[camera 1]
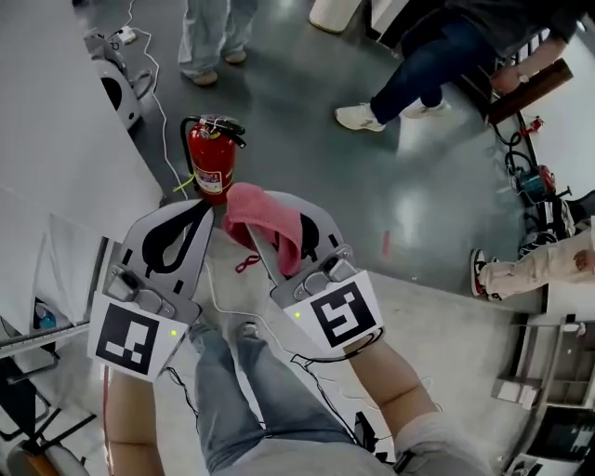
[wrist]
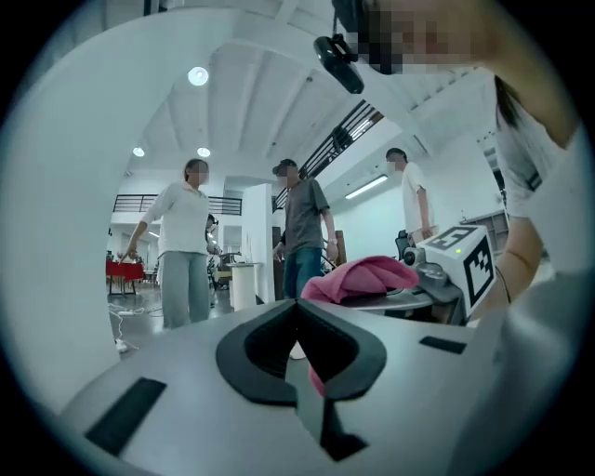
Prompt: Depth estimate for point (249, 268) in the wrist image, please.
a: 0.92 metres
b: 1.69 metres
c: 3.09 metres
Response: b

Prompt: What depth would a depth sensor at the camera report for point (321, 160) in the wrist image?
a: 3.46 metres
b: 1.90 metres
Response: a

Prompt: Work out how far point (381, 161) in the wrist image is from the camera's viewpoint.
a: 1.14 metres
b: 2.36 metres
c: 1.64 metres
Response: b

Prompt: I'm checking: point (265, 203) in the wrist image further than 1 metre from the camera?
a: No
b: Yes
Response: b

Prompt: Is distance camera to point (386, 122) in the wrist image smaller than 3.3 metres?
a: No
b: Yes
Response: b

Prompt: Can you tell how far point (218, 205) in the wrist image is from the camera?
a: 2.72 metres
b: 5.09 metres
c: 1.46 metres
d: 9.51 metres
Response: b

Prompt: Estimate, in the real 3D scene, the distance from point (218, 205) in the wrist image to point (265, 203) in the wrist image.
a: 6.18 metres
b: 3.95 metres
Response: b

